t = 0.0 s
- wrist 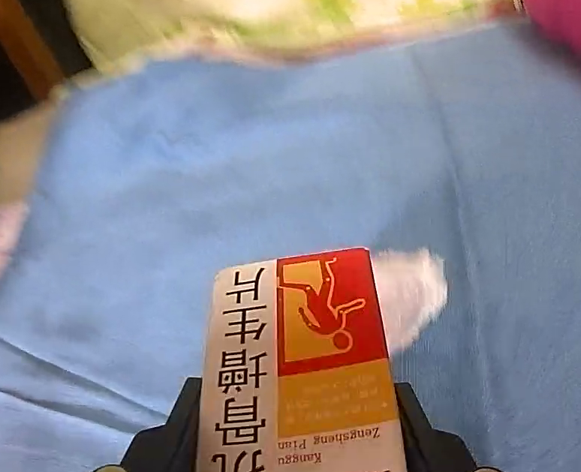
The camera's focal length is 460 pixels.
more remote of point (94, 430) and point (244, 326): point (94, 430)
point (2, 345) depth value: 14.8 in
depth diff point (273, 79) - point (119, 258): 6.5 in
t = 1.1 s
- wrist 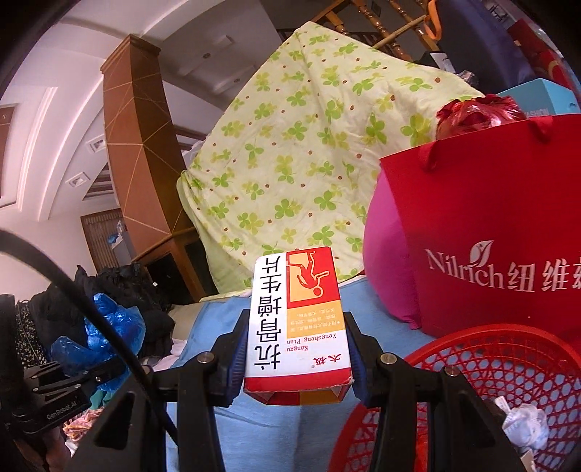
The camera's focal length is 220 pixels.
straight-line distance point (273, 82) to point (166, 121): 32.0 in
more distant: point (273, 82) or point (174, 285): point (174, 285)
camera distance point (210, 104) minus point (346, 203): 63.6 in
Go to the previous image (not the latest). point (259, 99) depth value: 21.1 in
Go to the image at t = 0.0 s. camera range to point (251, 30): 26.6 in
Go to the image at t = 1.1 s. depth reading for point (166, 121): 45.7 in
